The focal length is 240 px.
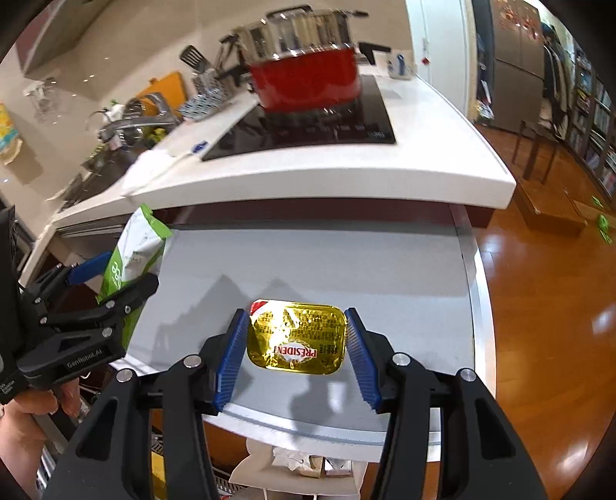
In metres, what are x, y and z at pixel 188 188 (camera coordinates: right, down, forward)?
(-0.162, -0.107, 0.318)

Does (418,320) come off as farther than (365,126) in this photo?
No

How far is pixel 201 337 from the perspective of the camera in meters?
0.293

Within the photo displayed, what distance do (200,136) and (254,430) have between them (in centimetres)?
55.0

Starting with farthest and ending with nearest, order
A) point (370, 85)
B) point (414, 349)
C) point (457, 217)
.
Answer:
point (370, 85), point (457, 217), point (414, 349)

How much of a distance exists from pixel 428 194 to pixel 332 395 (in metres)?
0.247

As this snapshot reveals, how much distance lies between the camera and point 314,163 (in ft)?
0.846

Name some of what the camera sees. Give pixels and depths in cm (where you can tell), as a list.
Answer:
- snack bag [135,254]: 14.4 cm
- table [347,262]: 31.4 cm
- gold President butter tub [297,337]: 10.9 cm
- white paper bag [293,473]

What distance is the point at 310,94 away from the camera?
1.024ft

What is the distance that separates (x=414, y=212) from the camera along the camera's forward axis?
13.29 inches

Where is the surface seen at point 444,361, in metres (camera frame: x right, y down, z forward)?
(0.163, 0.112, 0.207)

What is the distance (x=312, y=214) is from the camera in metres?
0.383

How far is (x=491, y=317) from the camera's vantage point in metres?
0.210

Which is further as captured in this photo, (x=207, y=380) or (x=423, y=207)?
(x=423, y=207)

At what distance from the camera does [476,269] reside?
0.254 metres

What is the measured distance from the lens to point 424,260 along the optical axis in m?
0.287

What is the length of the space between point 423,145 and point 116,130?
0.906 metres

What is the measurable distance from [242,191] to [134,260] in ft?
0.617
